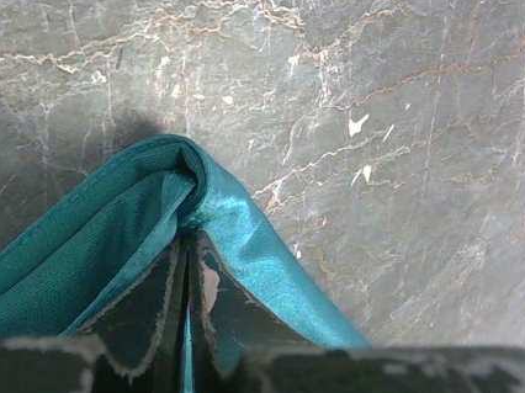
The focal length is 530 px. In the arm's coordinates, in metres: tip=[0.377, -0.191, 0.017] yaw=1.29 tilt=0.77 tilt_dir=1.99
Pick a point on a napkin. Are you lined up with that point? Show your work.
Napkin: pixel (69, 266)
Where the gripper would land, going straight down: (170, 230)
Offset right in the picture ≈ -0.035 m
Offset up in the picture ≈ 0.007 m (measured parallel to the ground, though from here the point appears below the landing spot)
Picture right, in the arm's axes = (cos(yaw), sin(yaw)) = (cos(1.29), sin(1.29)) = (0.277, 0.961)
Picture up, in the arm's axes = (-sin(yaw), cos(yaw)) = (-0.961, 0.277)
Move = offset right · picture right + offset up · picture up = -0.035 · (0.277, 0.961) + 0.007 · (-0.961, 0.277) = (-0.016, -0.032) m
New position = tip + move = (0.377, -0.191) + (-0.016, -0.032) = (0.361, -0.223) m
Distance to move = √((-0.016)² + (-0.032)²) = 0.036 m
Lined up (within 0.02 m)? 0.036 ≥ 0.02, so no
